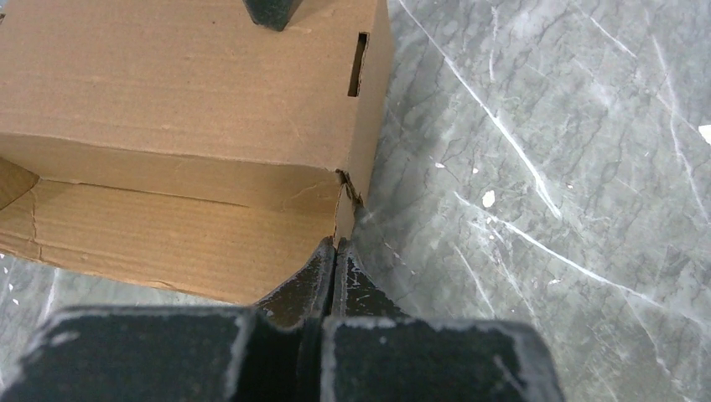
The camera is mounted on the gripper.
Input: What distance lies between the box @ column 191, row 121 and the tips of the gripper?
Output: Estimated at 7.7 cm.
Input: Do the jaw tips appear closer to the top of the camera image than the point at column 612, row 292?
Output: Yes.
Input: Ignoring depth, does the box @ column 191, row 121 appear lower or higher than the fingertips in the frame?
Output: In the frame, the box @ column 191, row 121 appears higher than the fingertips.
